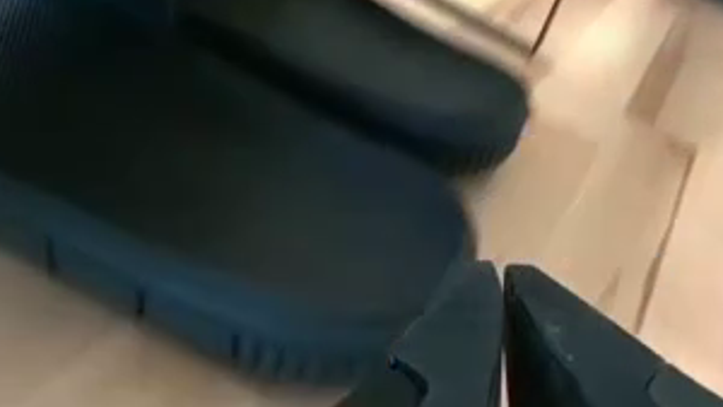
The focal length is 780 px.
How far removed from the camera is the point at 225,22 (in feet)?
0.955

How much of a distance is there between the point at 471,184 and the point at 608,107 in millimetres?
127

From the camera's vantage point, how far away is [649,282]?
292 mm

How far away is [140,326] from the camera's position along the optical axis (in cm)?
21.9

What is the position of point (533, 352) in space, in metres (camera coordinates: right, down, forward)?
(0.018, 0.016, 0.082)

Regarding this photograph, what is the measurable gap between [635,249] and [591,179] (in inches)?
1.71

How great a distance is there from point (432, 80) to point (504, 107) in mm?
31

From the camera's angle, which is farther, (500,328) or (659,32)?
(659,32)

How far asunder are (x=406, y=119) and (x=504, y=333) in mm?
198

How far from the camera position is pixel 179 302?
203 mm

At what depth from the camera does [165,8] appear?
0.282 m

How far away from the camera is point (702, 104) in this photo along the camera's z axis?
1.413 ft

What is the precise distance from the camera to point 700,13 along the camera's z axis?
21.83 inches

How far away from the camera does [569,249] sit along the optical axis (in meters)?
0.294

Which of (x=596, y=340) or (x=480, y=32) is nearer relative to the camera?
(x=596, y=340)

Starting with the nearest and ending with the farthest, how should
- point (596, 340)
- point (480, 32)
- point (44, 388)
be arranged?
point (596, 340)
point (44, 388)
point (480, 32)

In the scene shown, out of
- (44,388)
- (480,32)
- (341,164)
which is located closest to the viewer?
(44,388)

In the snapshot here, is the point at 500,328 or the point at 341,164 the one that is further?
the point at 341,164

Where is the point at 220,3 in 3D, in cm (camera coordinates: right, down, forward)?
(-5.3, -7.7, 30.0)

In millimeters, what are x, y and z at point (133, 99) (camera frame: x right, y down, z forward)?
(-69, -32, 245)

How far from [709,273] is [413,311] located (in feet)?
0.538

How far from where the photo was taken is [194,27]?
0.952 feet

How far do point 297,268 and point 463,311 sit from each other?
12.4 cm
